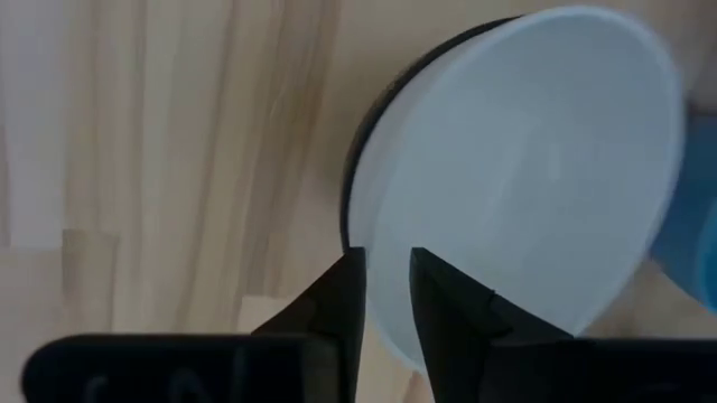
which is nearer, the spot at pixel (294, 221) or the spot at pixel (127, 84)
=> The spot at pixel (127, 84) is nearer the lens.
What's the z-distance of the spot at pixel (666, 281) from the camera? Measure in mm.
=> The spot at pixel (666, 281) sits about 311 mm away.
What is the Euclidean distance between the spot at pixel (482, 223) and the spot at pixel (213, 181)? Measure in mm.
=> Approximately 149 mm.
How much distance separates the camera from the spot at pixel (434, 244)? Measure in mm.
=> Estimated at 190 mm.
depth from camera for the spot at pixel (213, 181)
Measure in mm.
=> Somewhere near 199 mm.
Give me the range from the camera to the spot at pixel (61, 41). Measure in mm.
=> I'd estimate 164 mm.
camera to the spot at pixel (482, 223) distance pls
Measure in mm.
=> It's 198 mm away.
